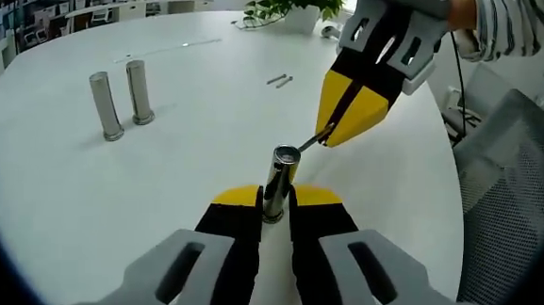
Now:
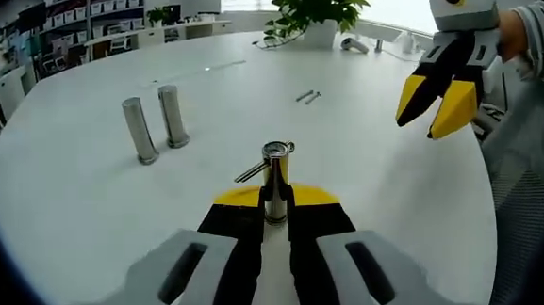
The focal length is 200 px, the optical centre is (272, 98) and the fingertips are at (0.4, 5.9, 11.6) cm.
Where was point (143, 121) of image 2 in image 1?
[110, 96]
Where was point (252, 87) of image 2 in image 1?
[225, 66]
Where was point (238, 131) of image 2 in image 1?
[205, 110]
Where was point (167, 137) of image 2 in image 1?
[133, 114]
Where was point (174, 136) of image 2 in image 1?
[140, 112]
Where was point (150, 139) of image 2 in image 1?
[116, 115]
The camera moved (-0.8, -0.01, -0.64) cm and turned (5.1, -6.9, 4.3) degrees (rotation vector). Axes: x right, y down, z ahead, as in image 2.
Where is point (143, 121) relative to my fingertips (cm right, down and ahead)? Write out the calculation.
Same point in image 1: (110, 96)
Lens distortion: too large to triangulate
Depth: about 15.9 cm
Right of the camera: about -12.1 cm
Down from the camera: about 2.2 cm
Offset = (right, down, depth) - fingertips = (-12.1, 2.2, 15.9) - (0.4, 5.9, 11.6) = (-12.5, -3.7, 4.3) cm
If I closed now, would that point be between the fingertips? no
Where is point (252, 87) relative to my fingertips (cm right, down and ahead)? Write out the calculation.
Same point in image 1: (225, 66)
Lens distortion: small
Without the rotation = (225, 66) rotated by (-5.1, 6.9, -4.3) degrees = (249, 87)
Disparity in x = 249 - 252 = -3 px, too small to triangulate
Depth: about 36.5 cm
Right of the camera = (x - centre x) * depth / focal length = (252 - 272) * 36.5 / 200 = -3.6 cm
Down from the camera = (y - centre y) * depth / focal length = (87 - 98) * 36.5 / 200 = -2.0 cm
Offset = (right, down, depth) - fingertips = (-3.6, -2.0, 36.5) - (0.4, 5.9, 11.6) = (-4.0, -7.9, 24.9) cm
If I closed now, would that point be between the fingertips? no
